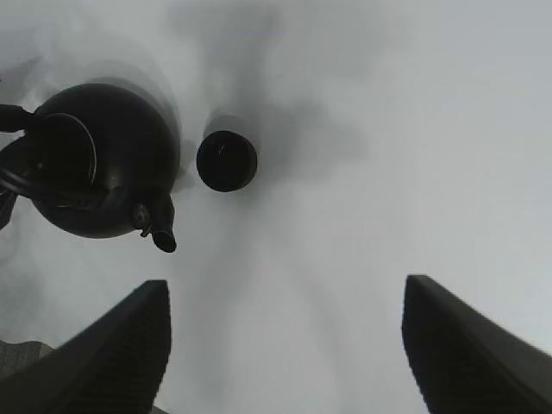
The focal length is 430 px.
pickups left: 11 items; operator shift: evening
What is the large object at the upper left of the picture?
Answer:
A black kettle
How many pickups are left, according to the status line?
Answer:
11 items
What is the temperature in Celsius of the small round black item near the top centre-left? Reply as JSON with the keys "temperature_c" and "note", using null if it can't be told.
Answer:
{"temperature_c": null, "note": "The photo can't show how warm the item is."}
Distance of the kettle at pixel 96,172 relative to the surface at 518,355?
Answer:
12.7in.
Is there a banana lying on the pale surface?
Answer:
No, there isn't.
